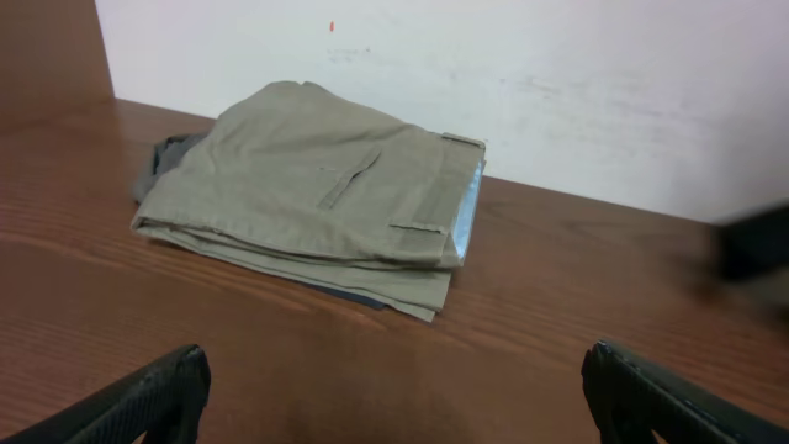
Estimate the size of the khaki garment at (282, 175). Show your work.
Real size ≈ 26.0 cm
Endpoints: (191, 149), (451, 225)
Apparent size = √((451 − 191)² + (225 − 149)²) = 271 px
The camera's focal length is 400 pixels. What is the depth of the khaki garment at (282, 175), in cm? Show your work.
Distance = focal length × real size / apparent size = 400 × 26.0 / 271 = 38.4 cm
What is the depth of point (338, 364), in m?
0.285
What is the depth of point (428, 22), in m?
0.510
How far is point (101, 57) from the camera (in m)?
0.604
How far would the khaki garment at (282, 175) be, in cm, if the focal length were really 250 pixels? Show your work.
Distance = focal length × real size / apparent size = 250 × 26.0 / 271 = 24.0 cm
